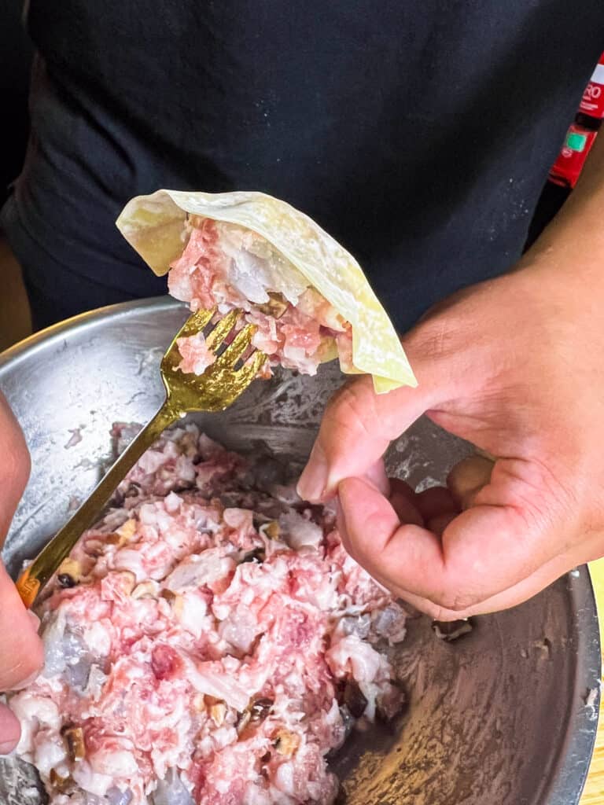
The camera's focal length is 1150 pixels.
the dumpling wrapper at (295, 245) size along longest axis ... 8.6 centimeters
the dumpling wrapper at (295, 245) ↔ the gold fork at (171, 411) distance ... 9.5 centimeters
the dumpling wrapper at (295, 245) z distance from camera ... 29.2 centimeters
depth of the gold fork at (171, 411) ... 36.7 centimeters
